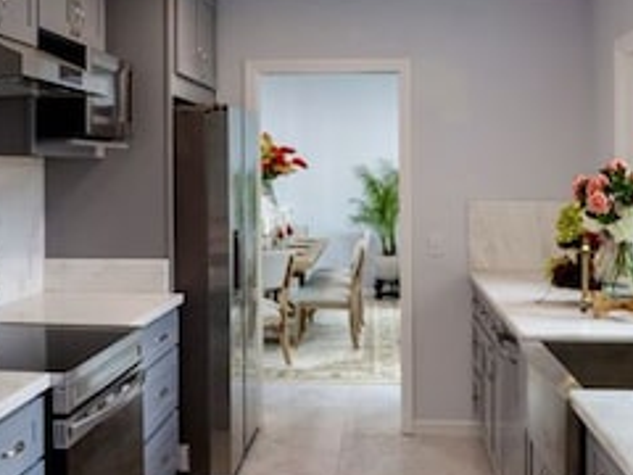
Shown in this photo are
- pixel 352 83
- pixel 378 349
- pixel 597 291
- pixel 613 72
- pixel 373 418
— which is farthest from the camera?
pixel 352 83

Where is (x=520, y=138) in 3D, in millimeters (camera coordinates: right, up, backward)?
(1106, 525, -5602)

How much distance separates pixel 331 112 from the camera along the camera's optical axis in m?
11.9

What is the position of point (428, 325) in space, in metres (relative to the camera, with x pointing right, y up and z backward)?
(0.62, -0.49, -5.61)

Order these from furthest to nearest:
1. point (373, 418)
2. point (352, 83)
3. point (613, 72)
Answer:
point (352, 83)
point (373, 418)
point (613, 72)

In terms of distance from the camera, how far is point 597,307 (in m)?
3.90

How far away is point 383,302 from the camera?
11.5 meters

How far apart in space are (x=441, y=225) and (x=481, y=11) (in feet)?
3.79

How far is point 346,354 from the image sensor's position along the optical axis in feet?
27.4

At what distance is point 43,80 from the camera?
3.09 m

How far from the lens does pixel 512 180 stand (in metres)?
5.61

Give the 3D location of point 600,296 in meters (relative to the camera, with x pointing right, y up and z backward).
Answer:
(1.10, -0.23, -3.96)

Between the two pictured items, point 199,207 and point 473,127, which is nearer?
point 199,207

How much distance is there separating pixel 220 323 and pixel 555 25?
8.11ft

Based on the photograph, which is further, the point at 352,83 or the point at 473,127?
the point at 352,83

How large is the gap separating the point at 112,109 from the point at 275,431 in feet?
7.60

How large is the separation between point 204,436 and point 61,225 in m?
1.15

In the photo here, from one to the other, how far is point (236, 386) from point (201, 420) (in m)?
0.30

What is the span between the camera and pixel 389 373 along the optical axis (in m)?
7.51

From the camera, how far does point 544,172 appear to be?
18.4 feet

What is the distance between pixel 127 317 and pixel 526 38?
9.54ft

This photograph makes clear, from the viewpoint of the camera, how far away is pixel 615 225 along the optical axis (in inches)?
157

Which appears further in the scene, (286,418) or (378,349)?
(378,349)
